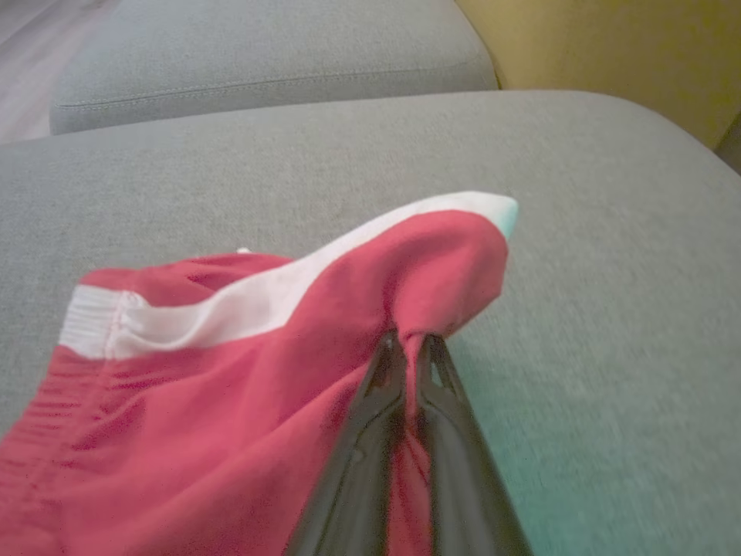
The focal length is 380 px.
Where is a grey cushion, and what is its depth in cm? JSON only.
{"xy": [180, 59], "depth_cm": 41.8}
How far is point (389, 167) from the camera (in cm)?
23.9
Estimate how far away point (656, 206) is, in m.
0.23
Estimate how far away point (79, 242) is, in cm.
19.3
